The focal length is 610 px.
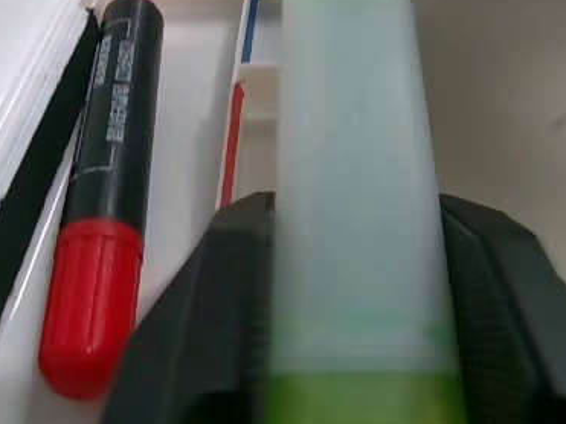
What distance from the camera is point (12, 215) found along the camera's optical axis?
13.1cm

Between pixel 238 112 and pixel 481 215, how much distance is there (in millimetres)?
88

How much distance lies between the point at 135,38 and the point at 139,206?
0.06 metres

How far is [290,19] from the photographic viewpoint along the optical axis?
0.379 ft

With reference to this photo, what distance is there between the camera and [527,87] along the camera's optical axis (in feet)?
0.56

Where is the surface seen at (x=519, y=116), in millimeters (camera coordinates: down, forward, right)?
(-27, 164, 66)

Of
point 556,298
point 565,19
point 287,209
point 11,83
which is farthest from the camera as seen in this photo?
point 565,19

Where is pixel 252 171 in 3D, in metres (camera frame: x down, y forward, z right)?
(-0.010, 0.147, -0.007)

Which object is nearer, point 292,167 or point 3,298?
point 292,167

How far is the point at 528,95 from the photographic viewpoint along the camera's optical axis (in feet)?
0.56

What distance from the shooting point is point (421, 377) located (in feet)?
0.25

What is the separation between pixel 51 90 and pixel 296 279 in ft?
0.34

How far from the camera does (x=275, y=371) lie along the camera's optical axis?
0.254ft

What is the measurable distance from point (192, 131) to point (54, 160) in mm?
35

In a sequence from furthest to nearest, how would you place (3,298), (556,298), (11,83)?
(11,83) > (3,298) > (556,298)

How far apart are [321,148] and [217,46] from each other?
0.332 feet

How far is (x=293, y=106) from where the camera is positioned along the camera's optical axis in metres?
0.10

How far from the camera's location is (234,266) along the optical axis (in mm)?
77

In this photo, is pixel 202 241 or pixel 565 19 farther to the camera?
pixel 565 19

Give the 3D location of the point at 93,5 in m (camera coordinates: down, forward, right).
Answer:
(-0.064, 0.184, -0.058)

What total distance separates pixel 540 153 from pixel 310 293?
10.0 cm

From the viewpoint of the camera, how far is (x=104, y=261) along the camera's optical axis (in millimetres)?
117

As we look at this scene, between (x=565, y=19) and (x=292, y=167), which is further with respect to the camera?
(x=565, y=19)
